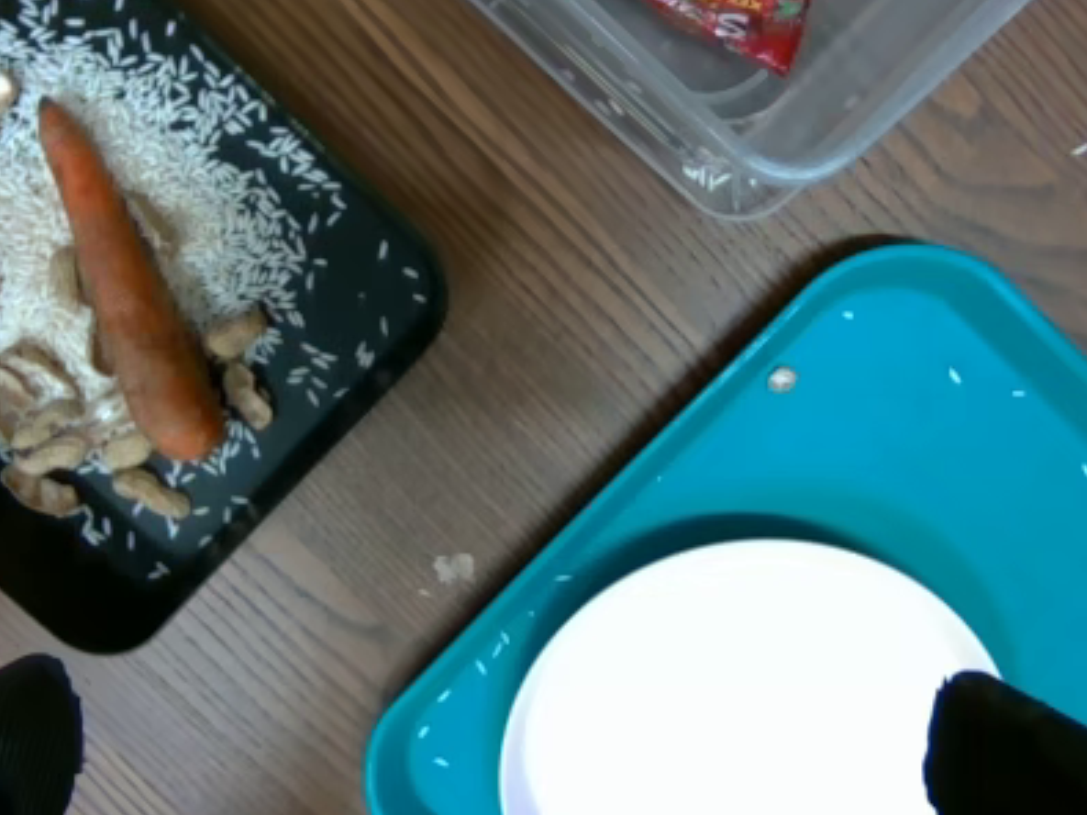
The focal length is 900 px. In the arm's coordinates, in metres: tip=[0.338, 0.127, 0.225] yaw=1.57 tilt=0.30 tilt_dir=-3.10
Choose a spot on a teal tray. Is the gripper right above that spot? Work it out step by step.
Teal tray: at (953, 455)
Where the gripper would land: (515, 386)
Gap right in the picture ≈ 0.157 m
Gap up in the picture ≈ -0.023 m
Picture right, in the arm's axes = (cos(yaw), sin(yaw)) = (cos(1.57), sin(1.57)) = (0.001, 1.000)
Picture up, in the arm's axes = (-sin(yaw), cos(yaw)) = (-1.000, 0.001)
Move = gap right · picture right + gap up · picture up = 0.157 · (0.001, 1.000) + (-0.023) · (-1.000, 0.001) = (0.023, 0.157) m
New position = tip + move = (0.338, 0.127) + (0.023, 0.157) = (0.361, 0.284) m
Length of the move = √(0.023² + 0.157²) = 0.159 m
Lined up (within 0.02 m)? 0.159 ≥ 0.02, so no
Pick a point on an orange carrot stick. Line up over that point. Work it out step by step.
Orange carrot stick: at (152, 351)
Where the gripper would land: (515, 386)
Gap right in the picture ≈ -0.122 m
Gap up in the picture ≈ 0.015 m
Picture right, in the arm's axes = (cos(yaw), sin(yaw)) = (cos(1.57), sin(1.57)) = (0.001, 1.000)
Picture up, in the arm's axes = (-sin(yaw), cos(yaw)) = (-1.000, 0.001)
Move = gap right · picture right + gap up · picture up = -0.122 · (0.001, 1.000) + 0.015 · (-1.000, 0.001) = (-0.015, -0.122) m
New position = tip + move = (0.338, 0.127) + (-0.015, -0.122) = (0.323, 0.005) m
Length of the move = √((-0.015)² + (-0.122)²) = 0.123 m
Already lined up (within 0.02 m)? 0.123 ≥ 0.02, so no
